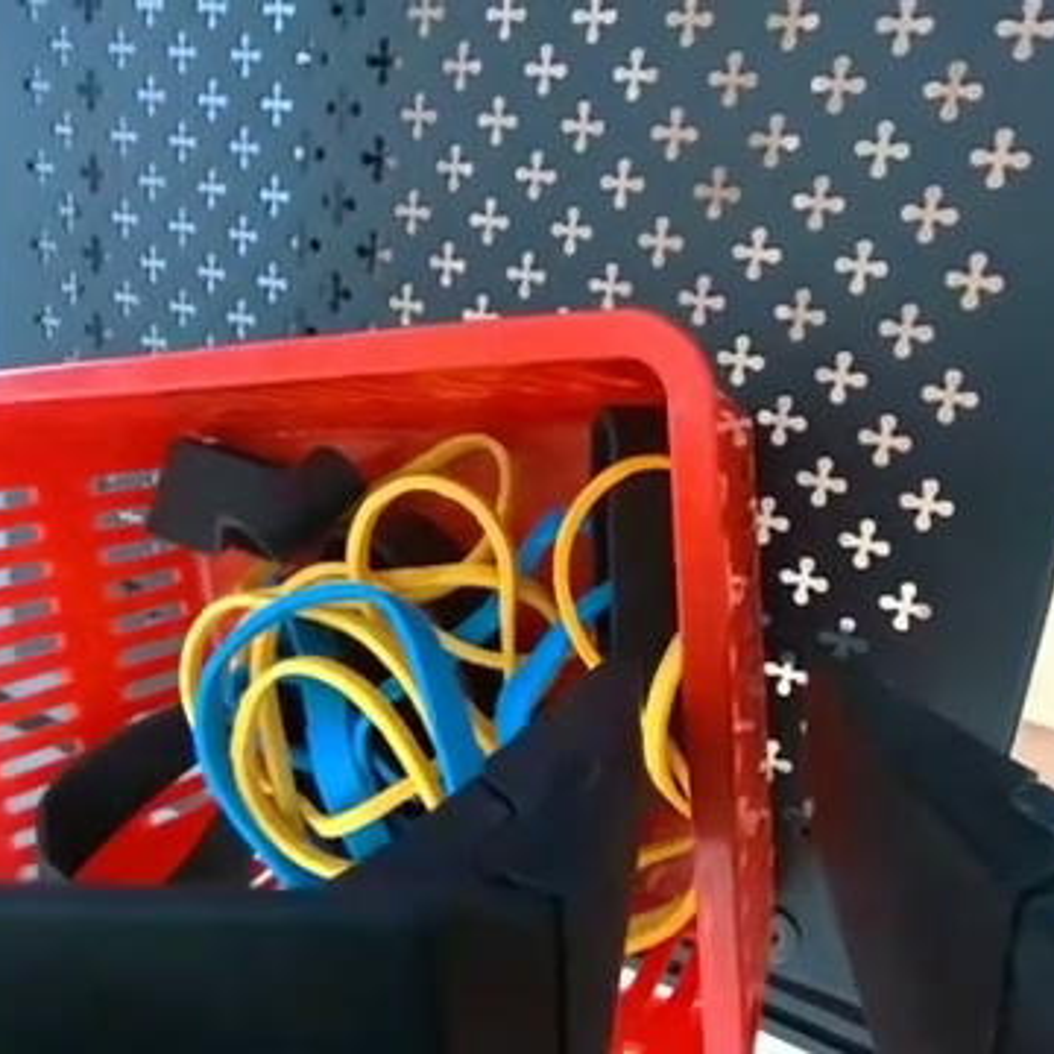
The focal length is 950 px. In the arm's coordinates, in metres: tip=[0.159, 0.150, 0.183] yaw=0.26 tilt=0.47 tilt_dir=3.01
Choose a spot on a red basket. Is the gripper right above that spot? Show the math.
Red basket: at (288, 633)
Going straight down, the gripper lands at: (719, 701)
Gap right in the image ≈ -0.071 m
Gap up in the image ≈ -0.001 m
Image right, in the arm's axes = (cos(yaw), sin(yaw)) = (cos(0.26), sin(0.26)) = (0.966, 0.257)
Image up, in the arm's axes = (-sin(yaw), cos(yaw)) = (-0.257, 0.966)
Move = gap right × image right + gap up × image up = -0.071 × (0.966, 0.257) + (-0.001) × (-0.257, 0.966) = (-0.068, -0.019) m
Goal = tip + move = (0.159, 0.150) + (-0.068, -0.019) = (0.091, 0.131) m
Length of the move = √((-0.068)² + (-0.019)²) = 0.071 m
Lined up (within 0.02 m)? 0.071 ≥ 0.02, so no
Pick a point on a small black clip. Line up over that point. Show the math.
Small black clip: at (259, 502)
Going straight down, the gripper lands at: (719, 701)
Gap right in the image ≈ -0.088 m
Gap up in the image ≈ 0.016 m
Image right, in the arm's axes = (cos(yaw), sin(yaw)) = (cos(0.26), sin(0.26)) = (0.966, 0.257)
Image up, in the arm's axes = (-sin(yaw), cos(yaw)) = (-0.257, 0.966)
Move = gap right × image right + gap up × image up = -0.088 × (0.966, 0.257) + 0.016 × (-0.257, 0.966) = (-0.089, -0.007) m
Goal = tip + move = (0.159, 0.150) + (-0.089, -0.007) = (0.070, 0.143) m
Length of the move = √((-0.089)² + (-0.007)²) = 0.089 m
Already lined up (within 0.02 m)? 0.089 ≥ 0.02, so no
